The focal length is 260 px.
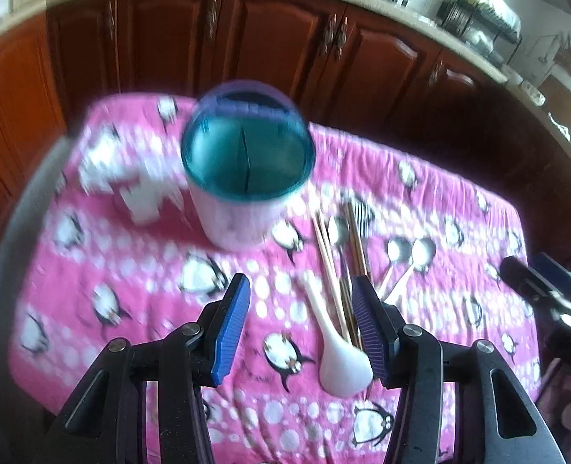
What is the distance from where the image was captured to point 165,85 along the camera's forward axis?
2.634ft

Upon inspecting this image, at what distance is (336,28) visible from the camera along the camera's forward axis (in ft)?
2.099

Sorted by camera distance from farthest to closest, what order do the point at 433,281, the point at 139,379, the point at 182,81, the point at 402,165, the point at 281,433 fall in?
1. the point at 182,81
2. the point at 402,165
3. the point at 433,281
4. the point at 281,433
5. the point at 139,379

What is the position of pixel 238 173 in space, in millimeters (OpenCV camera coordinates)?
(-44, -54, 232)

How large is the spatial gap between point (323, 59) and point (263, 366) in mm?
909

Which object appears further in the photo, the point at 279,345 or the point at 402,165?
the point at 402,165

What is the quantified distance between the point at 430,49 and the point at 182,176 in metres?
0.953

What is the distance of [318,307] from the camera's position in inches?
10.50

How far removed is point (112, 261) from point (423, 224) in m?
0.435

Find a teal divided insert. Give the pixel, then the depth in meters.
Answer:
(243, 173), 0.231 meters

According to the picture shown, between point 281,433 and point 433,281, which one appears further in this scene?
point 433,281

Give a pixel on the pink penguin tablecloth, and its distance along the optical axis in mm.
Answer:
[144, 281], 237 mm

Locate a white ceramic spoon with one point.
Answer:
[337,357]

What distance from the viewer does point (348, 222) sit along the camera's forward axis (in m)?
0.336

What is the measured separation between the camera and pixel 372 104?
0.892 metres

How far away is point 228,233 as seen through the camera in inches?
9.47

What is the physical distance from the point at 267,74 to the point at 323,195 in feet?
2.276

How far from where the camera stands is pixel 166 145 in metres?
0.312

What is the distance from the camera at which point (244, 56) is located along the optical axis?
28.89 inches

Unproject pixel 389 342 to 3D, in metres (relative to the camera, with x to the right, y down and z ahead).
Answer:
(0.034, 0.038, 0.076)
